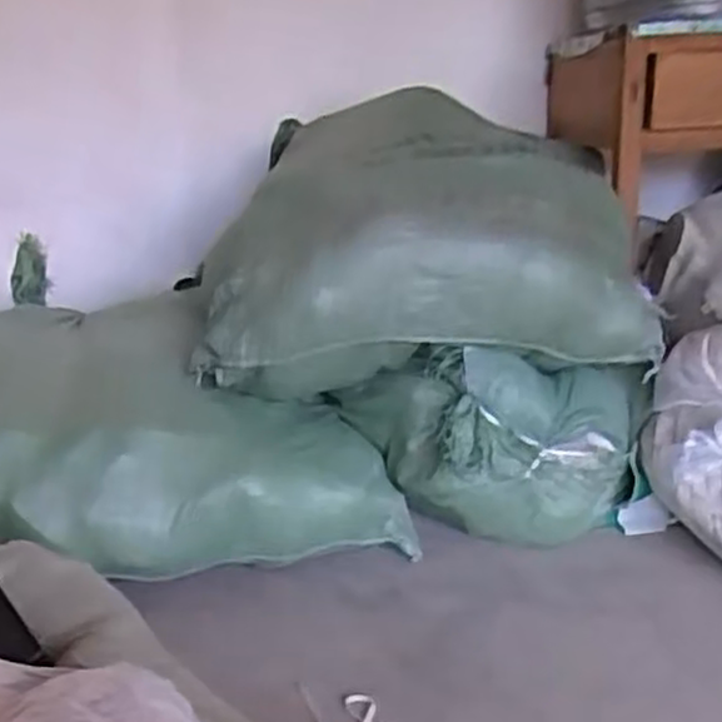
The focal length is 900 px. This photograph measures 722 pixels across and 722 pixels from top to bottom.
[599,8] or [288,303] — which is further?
[599,8]

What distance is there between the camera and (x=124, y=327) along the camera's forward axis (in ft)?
6.096

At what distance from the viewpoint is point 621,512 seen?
155.9cm

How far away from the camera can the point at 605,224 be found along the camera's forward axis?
149.5cm

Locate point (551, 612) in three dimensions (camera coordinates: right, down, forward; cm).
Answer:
(28.4, 37.7, 132.7)

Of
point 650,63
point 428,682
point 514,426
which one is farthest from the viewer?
point 650,63

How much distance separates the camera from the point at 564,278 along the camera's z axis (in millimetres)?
1486

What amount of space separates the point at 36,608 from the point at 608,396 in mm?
1031

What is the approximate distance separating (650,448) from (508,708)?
2.074 ft

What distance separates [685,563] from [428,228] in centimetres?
66.6

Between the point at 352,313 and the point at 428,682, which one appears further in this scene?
the point at 352,313

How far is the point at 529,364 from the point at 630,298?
0.620 ft

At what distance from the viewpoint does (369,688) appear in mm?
1129

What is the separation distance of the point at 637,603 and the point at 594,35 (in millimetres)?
1195

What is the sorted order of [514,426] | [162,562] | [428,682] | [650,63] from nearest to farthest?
[428,682] → [162,562] → [514,426] → [650,63]

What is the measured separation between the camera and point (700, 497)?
1409 millimetres

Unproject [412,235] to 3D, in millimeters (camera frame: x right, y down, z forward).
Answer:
(79, -195, 1473)

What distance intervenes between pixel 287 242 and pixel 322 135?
1.529ft

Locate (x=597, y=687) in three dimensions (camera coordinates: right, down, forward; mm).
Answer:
(293, 404, 1091)

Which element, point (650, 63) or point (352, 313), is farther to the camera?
point (650, 63)

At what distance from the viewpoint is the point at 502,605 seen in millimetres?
1370

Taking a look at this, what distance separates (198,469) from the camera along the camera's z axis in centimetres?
132.7

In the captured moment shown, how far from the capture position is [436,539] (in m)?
1.569
